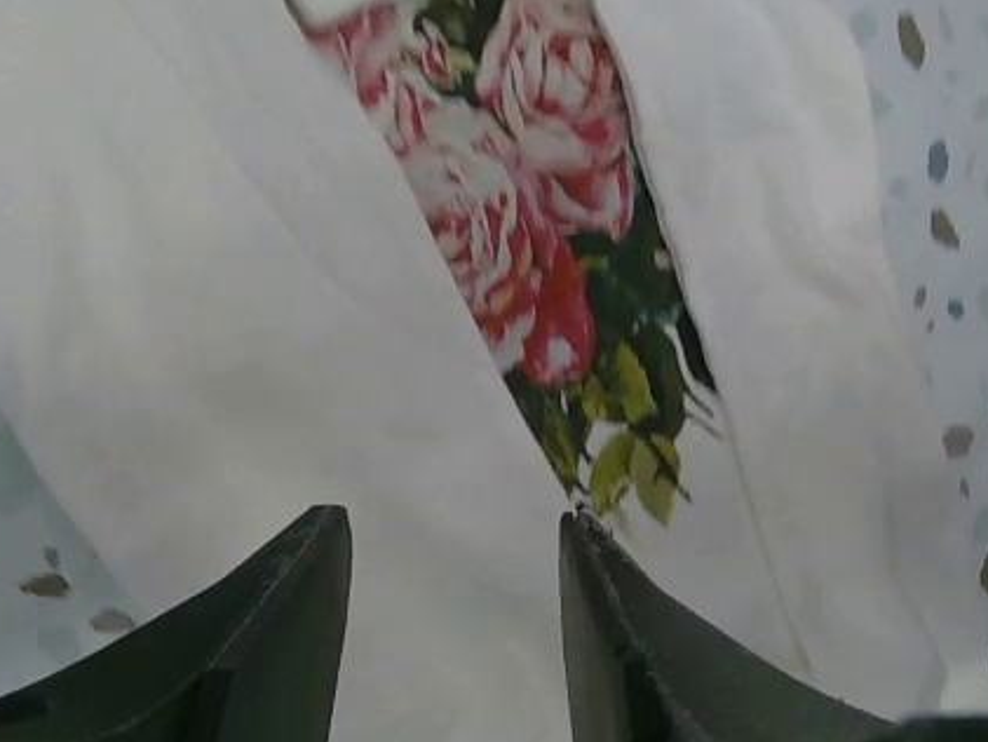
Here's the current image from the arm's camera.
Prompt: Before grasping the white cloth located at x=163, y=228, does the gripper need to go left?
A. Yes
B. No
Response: A

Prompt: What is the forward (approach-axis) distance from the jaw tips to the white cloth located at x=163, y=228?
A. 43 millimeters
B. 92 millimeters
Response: B

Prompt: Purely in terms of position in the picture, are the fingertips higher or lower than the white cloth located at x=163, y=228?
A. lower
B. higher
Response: A

